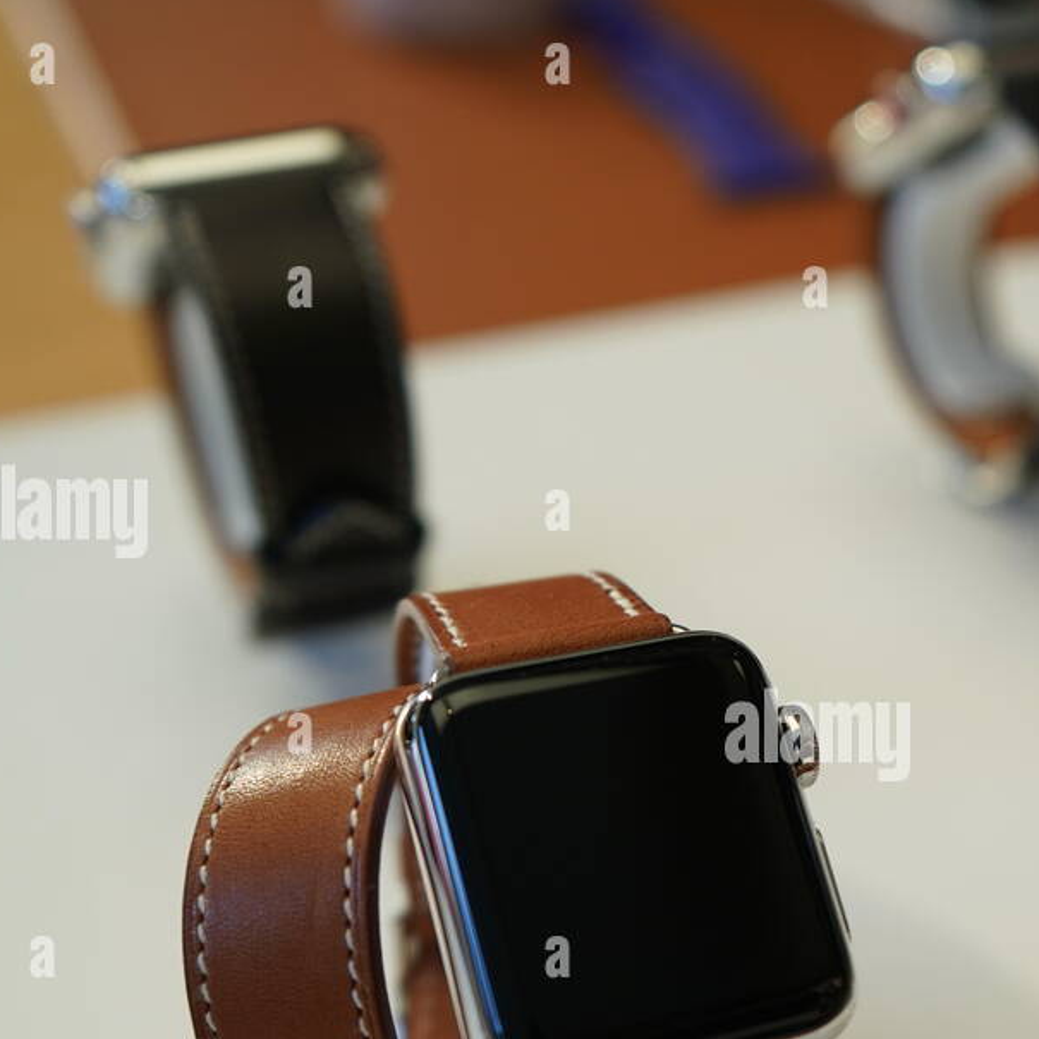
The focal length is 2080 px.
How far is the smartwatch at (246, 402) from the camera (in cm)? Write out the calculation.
Endpoints: (217, 142), (294, 634)
Physical size ~ 6.8 cm
Size in pixels = sqrt((294 - 217)**2 + (634 - 142)**2) = 498 px
Depth = focal length * physical size / size in pixels = 2080 * 6.8 / 498 = 28.4 cm
